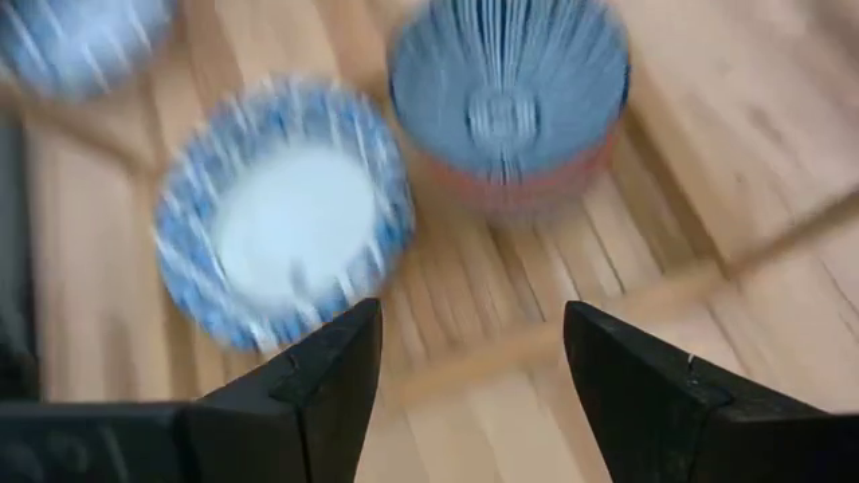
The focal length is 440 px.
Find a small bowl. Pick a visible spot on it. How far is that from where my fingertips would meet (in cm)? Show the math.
Where the fingertips would meet: pixel (480, 318), depth ≈ 10.9 cm
Small bowl: pixel (285, 212), depth ≈ 31.9 cm
Forward = object depth - fingertip depth = 31.9 - 10.9 = 21.0 cm
Right of the fingertips ≈ -12.2 cm
Down from the fingertips ≈ -4.1 cm
Distance = √(forward² + right² + down²) = √(21.0² + (-12.2)² + (-4.1)²) = 24.6 cm
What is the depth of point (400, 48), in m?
0.24
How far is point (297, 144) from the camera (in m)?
0.32
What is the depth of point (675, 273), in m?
0.28
